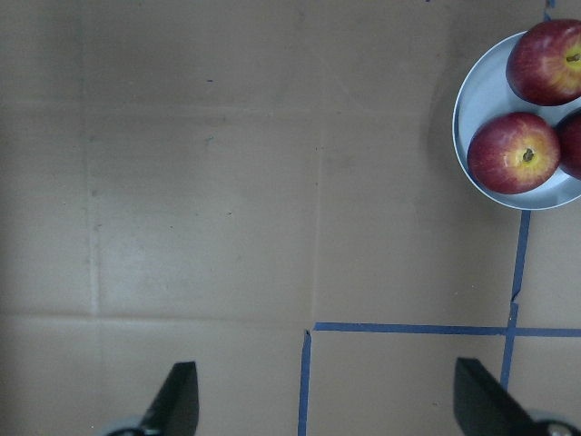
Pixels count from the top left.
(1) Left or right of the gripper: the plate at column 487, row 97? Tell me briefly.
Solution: Measured against the claw, the plate at column 487, row 97 lies right.
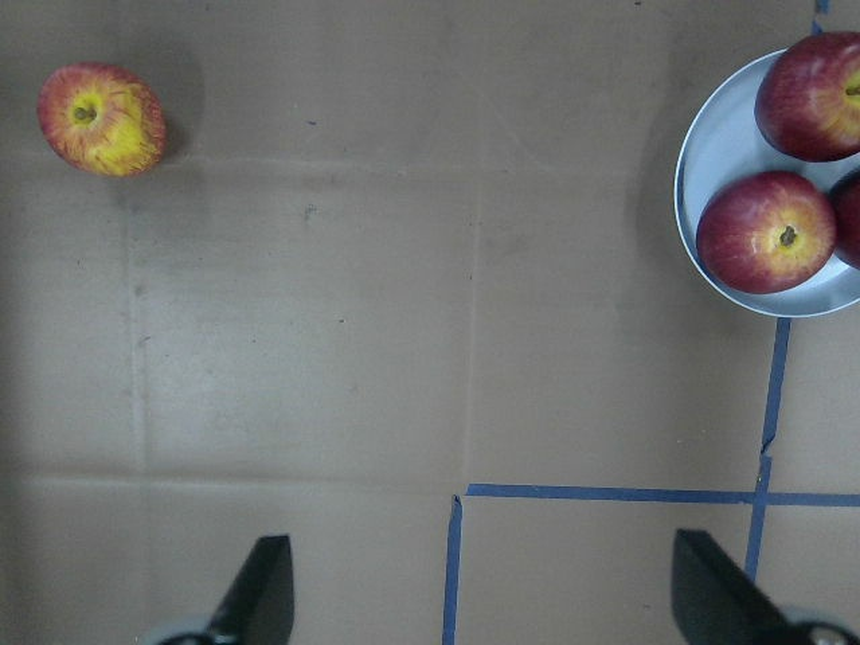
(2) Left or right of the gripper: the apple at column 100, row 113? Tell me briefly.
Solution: Measured against the claw, the apple at column 100, row 113 lies left.
